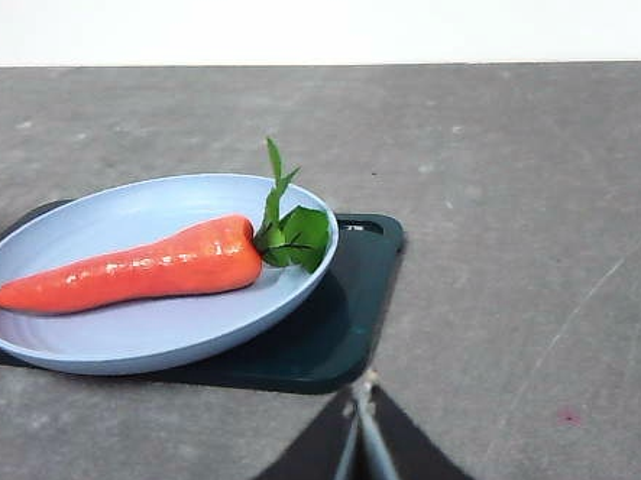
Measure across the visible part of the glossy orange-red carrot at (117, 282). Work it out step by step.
Real size ≈ 12.7 cm
Edge pixels: (17, 310), (253, 246)
Size in pixels = √((253 - 17)² + (310 - 246)²) = 245 px
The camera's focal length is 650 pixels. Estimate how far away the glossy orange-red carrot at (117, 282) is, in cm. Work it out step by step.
Distance = focal length × real size / size in pixels = 650 × 12.7 / 245 = 33.7 cm
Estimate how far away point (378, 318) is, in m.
0.342
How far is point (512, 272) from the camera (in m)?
0.377
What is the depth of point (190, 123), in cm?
62.2
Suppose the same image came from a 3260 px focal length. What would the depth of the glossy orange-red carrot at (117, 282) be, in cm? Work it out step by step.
Distance = focal length × real size / size in pixels = 3260 × 12.7 / 245 = 169.0 cm
